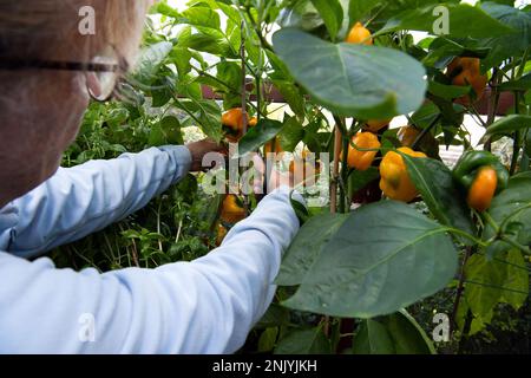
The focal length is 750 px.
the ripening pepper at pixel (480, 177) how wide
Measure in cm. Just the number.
6.8
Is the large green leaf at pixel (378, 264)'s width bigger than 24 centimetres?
No
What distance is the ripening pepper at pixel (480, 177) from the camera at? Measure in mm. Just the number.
996
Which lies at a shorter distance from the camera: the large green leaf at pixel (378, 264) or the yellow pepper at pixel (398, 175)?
large green leaf
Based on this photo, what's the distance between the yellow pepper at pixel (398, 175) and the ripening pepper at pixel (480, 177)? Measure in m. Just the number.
0.122
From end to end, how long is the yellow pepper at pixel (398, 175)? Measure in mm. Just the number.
73
